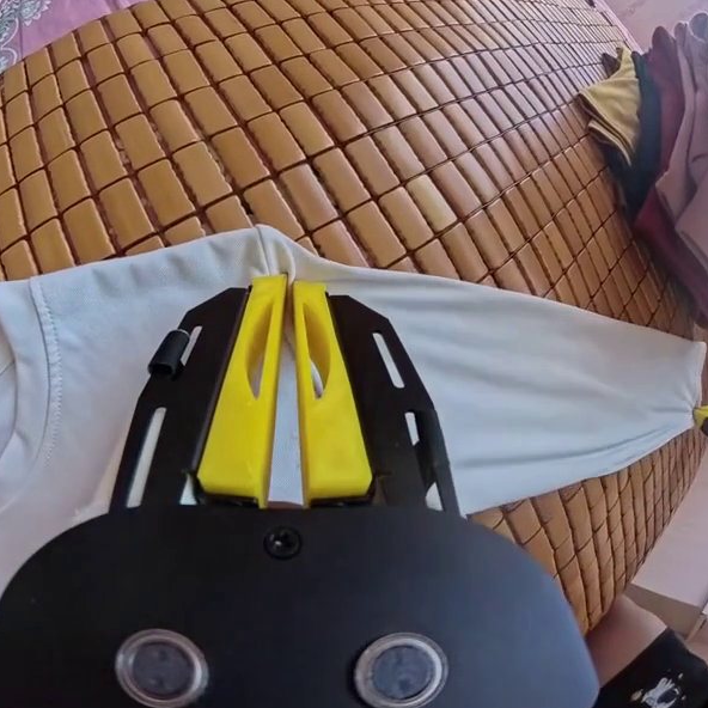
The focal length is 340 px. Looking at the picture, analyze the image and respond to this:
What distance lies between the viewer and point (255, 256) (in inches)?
7.06

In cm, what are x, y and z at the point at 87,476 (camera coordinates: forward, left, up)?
(15.3, 14.8, -8.1)

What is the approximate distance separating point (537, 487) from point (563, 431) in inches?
2.04

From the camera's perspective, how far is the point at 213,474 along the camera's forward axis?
6.4 centimetres

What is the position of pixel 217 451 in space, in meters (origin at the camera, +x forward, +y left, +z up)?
(0.067, 0.028, -0.022)

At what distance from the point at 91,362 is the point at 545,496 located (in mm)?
351

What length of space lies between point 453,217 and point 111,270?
22.8 cm

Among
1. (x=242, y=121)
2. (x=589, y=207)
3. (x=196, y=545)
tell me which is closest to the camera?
(x=196, y=545)

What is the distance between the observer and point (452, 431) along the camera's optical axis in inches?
8.78

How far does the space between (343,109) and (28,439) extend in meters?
0.30

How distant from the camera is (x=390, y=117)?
0.692 ft

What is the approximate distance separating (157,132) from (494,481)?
33.6 cm

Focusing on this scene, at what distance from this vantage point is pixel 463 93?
0.772 ft

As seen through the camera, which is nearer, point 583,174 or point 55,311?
point 55,311

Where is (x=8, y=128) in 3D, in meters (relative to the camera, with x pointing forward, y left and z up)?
(0.117, 0.246, 0.149)

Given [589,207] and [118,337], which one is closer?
[118,337]

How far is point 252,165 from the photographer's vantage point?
0.18 meters

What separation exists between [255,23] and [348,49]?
0.08 m

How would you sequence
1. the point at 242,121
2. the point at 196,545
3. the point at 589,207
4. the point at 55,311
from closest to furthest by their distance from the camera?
the point at 196,545, the point at 55,311, the point at 242,121, the point at 589,207

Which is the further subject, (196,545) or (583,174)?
(583,174)

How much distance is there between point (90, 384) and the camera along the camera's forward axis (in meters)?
0.15

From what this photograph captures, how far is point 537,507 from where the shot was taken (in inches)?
10.32

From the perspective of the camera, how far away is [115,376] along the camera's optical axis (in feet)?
0.51
